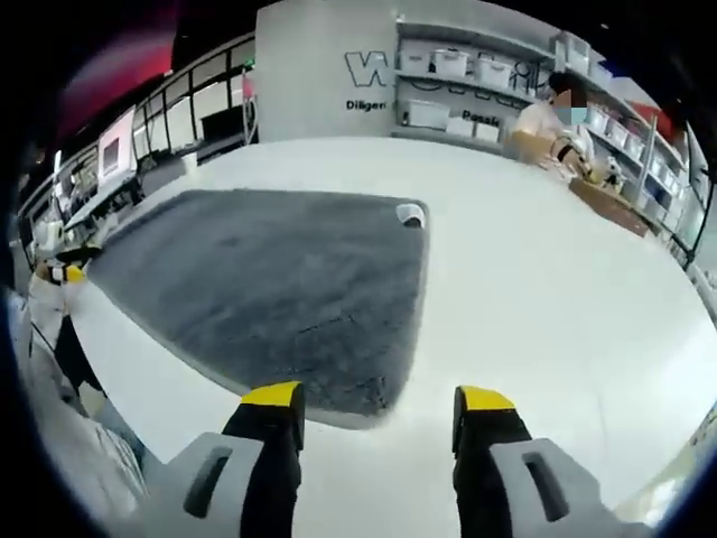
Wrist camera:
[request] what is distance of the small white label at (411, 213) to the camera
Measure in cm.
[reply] 29
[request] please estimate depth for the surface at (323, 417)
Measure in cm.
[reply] 13
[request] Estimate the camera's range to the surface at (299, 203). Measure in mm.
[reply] 352
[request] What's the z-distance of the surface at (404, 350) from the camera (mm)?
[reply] 165
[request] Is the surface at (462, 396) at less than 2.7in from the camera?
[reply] no
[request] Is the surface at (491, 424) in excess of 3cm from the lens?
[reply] yes
